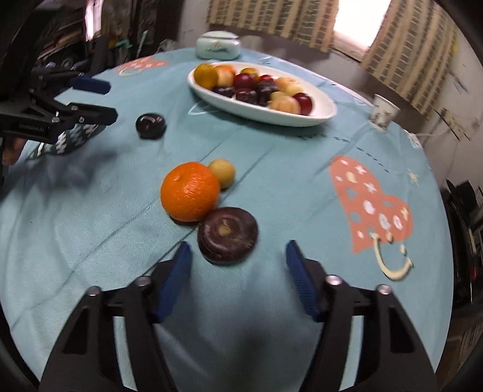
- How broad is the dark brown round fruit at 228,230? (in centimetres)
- The dark brown round fruit at 228,230 is approximately 4.0cm in width.
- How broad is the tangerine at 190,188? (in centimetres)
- The tangerine at 190,188 is approximately 4.3cm in width.
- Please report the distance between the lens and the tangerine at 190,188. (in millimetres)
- The range from the camera to the tangerine at 190,188 is 120mm.
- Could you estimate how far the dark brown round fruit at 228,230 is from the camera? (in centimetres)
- From the viewpoint of this photo, the dark brown round fruit at 228,230 is 12.0cm away.
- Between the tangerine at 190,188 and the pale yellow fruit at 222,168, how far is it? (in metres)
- The Euclidean distance from the pale yellow fruit at 222,168 to the tangerine at 190,188 measures 0.038m.
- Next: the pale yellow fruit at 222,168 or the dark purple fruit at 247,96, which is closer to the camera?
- From the camera's viewpoint, the closer of the pale yellow fruit at 222,168 and the dark purple fruit at 247,96 is the pale yellow fruit.
